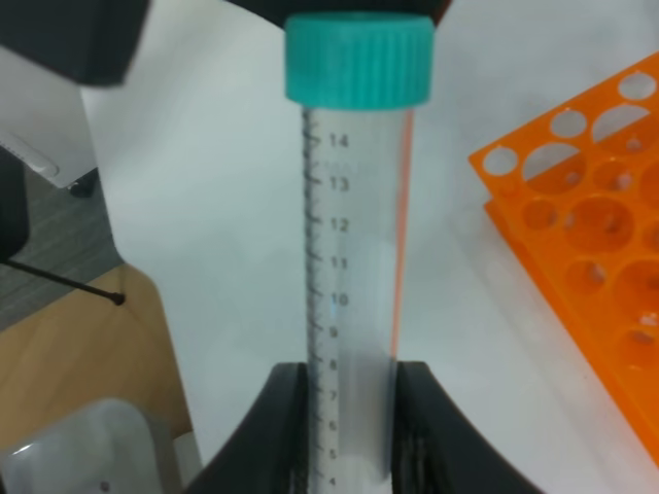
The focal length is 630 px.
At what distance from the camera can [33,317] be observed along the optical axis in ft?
5.67

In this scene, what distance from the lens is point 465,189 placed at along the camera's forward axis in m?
0.38

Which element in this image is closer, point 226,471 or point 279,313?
point 226,471

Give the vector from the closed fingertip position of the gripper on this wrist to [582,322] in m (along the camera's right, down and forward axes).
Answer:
(0.106, 0.002, 0.153)

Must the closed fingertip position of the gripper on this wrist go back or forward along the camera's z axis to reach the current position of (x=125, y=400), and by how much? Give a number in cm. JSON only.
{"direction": "back", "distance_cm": 1.9}

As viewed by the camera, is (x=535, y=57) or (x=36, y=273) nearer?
(x=535, y=57)

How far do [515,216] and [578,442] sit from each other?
0.21 m

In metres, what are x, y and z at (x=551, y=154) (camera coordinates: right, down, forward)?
(0.128, -0.054, 0.369)

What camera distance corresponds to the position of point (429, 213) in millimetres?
385

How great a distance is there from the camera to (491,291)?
351mm

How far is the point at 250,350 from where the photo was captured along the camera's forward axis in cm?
39.0

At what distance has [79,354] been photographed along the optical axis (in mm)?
1618

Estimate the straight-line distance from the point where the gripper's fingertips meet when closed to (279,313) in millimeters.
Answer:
276

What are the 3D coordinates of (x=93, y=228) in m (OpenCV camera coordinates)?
(-0.701, -0.056, 1.856)

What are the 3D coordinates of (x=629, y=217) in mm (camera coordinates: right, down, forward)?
(137, -14, 292)

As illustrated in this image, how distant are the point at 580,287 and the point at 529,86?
0.17m

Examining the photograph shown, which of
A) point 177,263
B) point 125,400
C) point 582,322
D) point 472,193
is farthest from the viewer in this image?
point 177,263

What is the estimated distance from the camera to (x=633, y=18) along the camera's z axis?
1.286 feet

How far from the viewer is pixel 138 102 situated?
20.70 inches

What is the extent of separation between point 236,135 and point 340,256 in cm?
39.4

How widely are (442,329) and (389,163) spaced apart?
27.3cm

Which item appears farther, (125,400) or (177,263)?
(177,263)

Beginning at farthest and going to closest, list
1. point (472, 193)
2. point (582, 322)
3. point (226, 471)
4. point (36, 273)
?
1. point (36, 273)
2. point (472, 193)
3. point (582, 322)
4. point (226, 471)

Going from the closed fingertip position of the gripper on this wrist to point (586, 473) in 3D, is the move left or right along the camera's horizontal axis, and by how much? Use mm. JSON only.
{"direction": "right", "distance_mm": 37}

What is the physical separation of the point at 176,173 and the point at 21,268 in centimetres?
134.2

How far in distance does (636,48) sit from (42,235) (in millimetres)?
1870

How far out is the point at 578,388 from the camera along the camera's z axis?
0.10m
